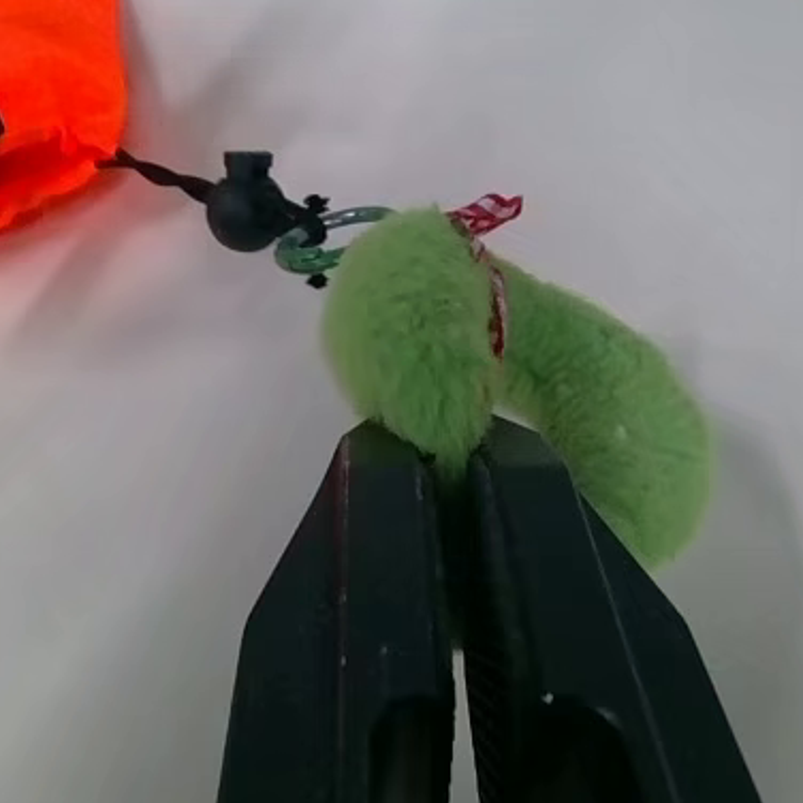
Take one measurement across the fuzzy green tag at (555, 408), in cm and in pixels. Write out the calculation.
True size ≈ 5.7 cm
Edge pixels: (332, 276), (707, 498)
Size in the image = √((707 − 332)² + (498 − 276)²) = 436 px
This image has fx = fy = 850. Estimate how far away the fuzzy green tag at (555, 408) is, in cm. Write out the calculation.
Distance from the camera = focal length × true size / size in the image = 850 × 5.7 / 436 = 11.1 cm
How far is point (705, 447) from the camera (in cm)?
11.1
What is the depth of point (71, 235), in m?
0.241
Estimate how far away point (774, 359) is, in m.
0.167
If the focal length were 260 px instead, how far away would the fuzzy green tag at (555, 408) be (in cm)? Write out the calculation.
Distance from the camera = focal length × true size / size in the image = 260 × 5.7 / 436 = 3.4 cm
